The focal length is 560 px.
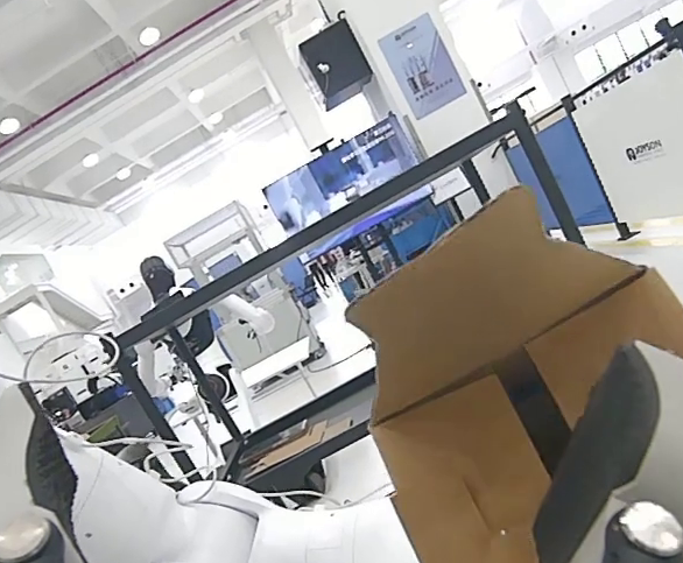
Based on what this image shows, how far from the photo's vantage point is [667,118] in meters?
3.114

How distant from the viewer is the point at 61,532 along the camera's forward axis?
0.079 m

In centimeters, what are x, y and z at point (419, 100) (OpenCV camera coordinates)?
(52.8, -125.1, 416.9)

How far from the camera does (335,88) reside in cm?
438.6

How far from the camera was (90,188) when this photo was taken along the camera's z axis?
236.83 inches

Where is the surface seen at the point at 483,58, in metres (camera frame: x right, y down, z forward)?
(1.360, -2.139, 5.721)

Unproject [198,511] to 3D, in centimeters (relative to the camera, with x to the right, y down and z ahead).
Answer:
(-11.7, 18.8, 44.2)

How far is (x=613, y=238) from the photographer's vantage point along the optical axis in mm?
3993

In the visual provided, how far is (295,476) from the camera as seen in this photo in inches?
35.84

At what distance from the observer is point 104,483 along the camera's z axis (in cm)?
42.0

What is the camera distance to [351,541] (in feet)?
1.296

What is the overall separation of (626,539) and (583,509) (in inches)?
0.62

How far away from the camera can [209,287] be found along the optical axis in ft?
3.001
